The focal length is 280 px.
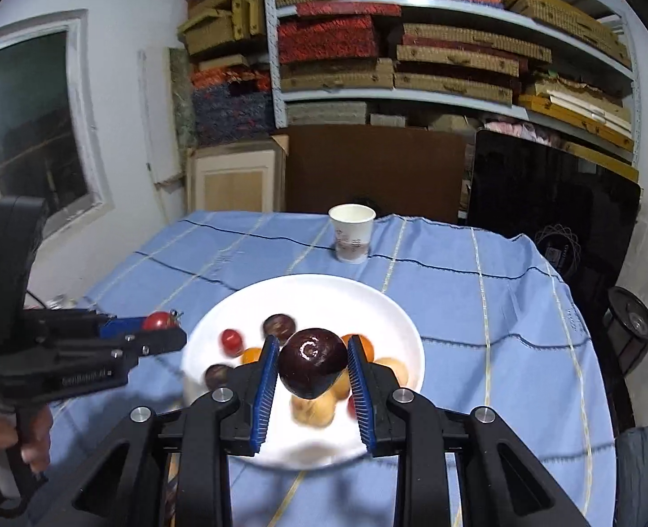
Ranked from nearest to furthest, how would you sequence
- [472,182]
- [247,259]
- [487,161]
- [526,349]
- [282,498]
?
[282,498]
[526,349]
[247,259]
[487,161]
[472,182]

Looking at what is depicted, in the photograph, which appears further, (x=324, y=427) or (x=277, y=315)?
(x=277, y=315)

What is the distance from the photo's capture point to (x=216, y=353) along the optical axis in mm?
291

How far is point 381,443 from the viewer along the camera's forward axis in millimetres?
62

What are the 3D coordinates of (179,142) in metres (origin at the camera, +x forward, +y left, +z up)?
(1.381, 0.854, 0.737)

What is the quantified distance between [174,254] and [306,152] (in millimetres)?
918

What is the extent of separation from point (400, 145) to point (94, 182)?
1.503 m

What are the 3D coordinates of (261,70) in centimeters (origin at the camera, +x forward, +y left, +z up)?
(153.6, 41.8, 134.1)

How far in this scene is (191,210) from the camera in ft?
4.910

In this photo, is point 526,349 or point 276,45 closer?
point 526,349

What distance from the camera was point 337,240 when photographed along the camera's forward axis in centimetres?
44.9

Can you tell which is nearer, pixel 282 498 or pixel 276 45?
pixel 282 498

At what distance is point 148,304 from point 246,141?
1.167 m

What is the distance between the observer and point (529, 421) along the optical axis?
0.194 m

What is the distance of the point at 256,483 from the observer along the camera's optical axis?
0.594ft

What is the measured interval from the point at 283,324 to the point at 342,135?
1.082 m

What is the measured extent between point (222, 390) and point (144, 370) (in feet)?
0.981

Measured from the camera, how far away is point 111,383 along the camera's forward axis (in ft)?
0.319

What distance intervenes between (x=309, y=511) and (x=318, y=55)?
1325 millimetres

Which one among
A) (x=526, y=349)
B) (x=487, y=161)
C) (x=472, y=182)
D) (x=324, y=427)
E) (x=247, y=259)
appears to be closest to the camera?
(x=324, y=427)

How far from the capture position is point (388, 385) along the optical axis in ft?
0.279

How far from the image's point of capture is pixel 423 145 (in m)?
1.064

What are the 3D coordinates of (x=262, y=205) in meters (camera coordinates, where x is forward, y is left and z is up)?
(1.343, 0.304, 0.289)
